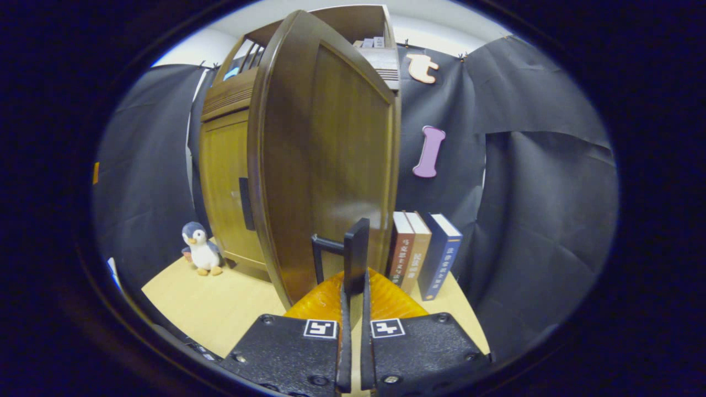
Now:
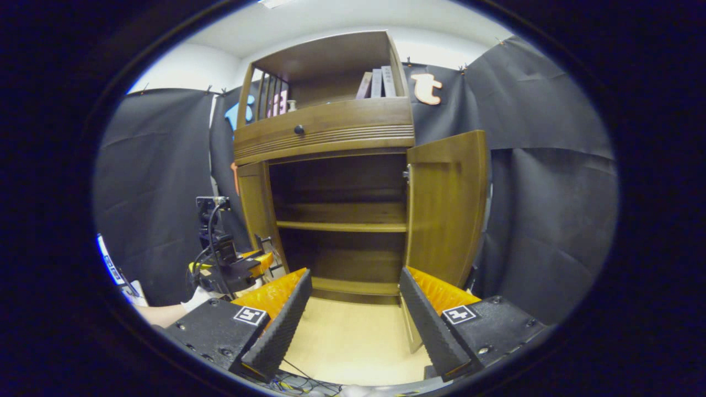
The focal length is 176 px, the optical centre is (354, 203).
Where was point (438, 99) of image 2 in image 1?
[433, 79]
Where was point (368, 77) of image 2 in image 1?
[358, 44]
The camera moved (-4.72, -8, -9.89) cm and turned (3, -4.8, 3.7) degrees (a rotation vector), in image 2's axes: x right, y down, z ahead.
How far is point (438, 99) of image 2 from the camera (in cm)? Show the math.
Same point in image 1: (433, 79)
Lens distortion: too large to triangulate
Depth: about 72.9 cm
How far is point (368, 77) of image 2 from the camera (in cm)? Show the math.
Same point in image 1: (358, 44)
Lens distortion: too large to triangulate
Depth: about 49.9 cm
